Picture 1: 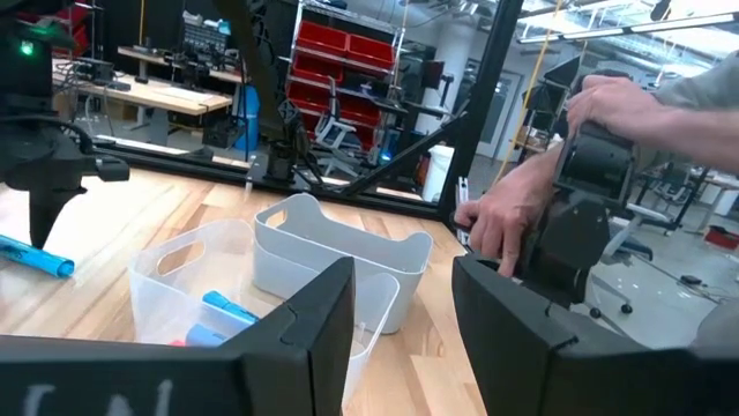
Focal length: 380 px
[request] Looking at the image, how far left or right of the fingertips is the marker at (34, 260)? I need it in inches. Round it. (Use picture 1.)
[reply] left by 13 inches
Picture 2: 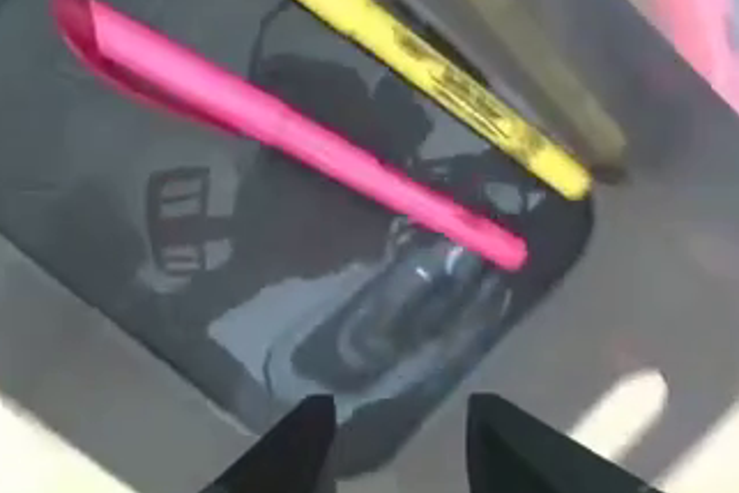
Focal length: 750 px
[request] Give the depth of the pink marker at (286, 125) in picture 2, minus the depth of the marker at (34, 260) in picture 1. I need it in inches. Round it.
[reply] -7 inches
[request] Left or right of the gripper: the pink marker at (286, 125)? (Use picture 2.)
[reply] left
